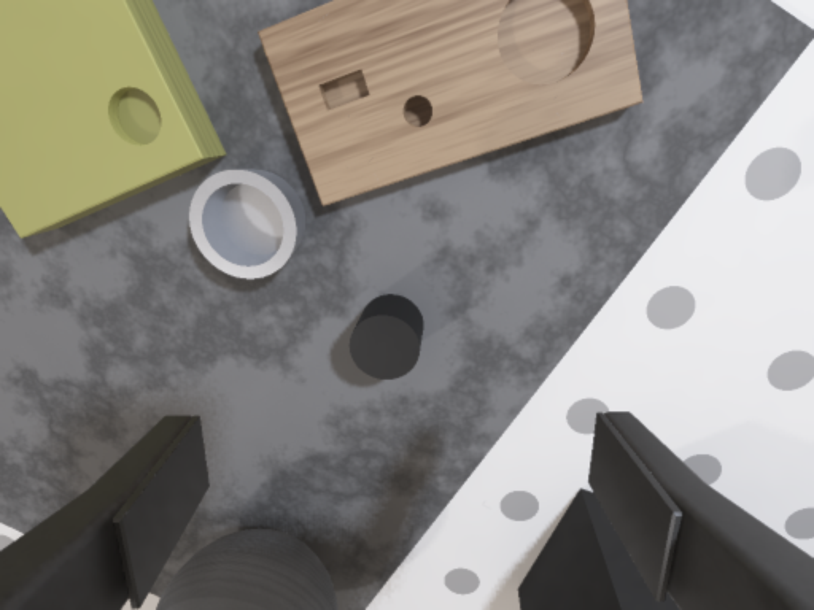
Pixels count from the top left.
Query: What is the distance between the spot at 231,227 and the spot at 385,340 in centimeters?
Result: ~6 centimetres
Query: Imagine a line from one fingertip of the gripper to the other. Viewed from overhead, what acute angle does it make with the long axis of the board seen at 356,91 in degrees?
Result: ~18°
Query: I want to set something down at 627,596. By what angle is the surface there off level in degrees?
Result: ~90°
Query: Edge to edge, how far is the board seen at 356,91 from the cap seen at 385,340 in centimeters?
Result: ~3 centimetres
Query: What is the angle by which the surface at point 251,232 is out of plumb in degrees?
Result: ~90°
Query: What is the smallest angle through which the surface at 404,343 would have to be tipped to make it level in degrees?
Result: ~0°
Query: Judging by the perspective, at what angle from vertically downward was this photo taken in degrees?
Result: ~21°
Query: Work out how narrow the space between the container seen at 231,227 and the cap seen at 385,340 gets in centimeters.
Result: ~3 centimetres
